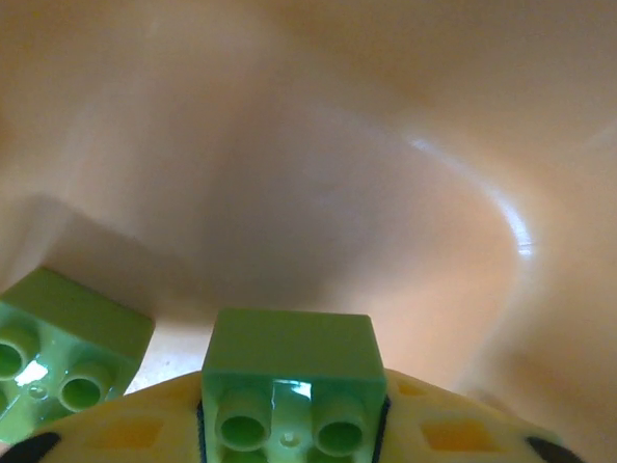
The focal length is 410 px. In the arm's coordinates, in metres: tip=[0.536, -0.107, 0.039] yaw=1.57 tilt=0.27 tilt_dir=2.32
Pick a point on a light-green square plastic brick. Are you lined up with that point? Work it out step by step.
Light-green square plastic brick: pixel (294, 393)
Spot straight below the gripper: (290, 391)
Offset right in the image ≈ -0.003 m
Offset up in the image ≈ 0.011 m
Image right, in the arm's axes = (cos(yaw), sin(yaw)) = (cos(1.57), sin(1.57)) = (0.001, 1.000)
Image up, in the arm's axes = (-sin(yaw), cos(yaw)) = (-1.000, 0.001)
Move = offset right × image right + offset up × image up = -0.003 × (0.001, 1.000) + 0.011 × (-1.000, 0.001) = (-0.011, -0.003) m
New position = tip + move = (0.536, -0.107) + (-0.011, -0.003) = (0.525, -0.110) m
Length of the move = √((-0.011)² + (-0.003)²) = 0.011 m
Lined up (within 0.02 m)? 0.011 < 0.02, so yes
